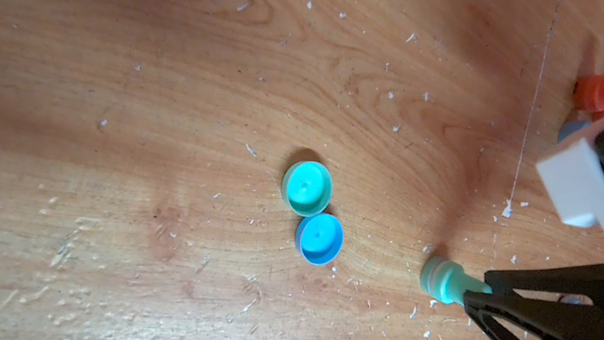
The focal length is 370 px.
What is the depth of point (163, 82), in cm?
15.1
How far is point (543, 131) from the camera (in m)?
0.284
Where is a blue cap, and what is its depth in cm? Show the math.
Location: (321, 234)
Endpoints: (314, 216), (326, 264)
Apparent span = √((326 − 314)² + (264 − 216)²) = 49 px
Physical span ≈ 2.7 cm
Depth = focal length × physical span / apparent span = 370 × 2.7 / 49 = 20.4 cm
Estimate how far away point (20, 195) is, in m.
0.136
